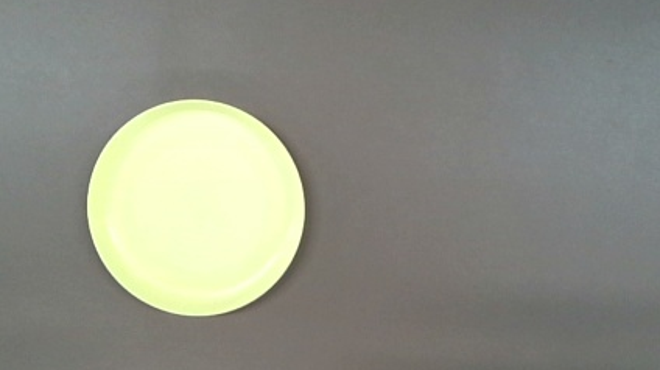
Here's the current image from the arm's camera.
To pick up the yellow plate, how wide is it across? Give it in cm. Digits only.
18.6
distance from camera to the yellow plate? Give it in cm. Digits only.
52.6
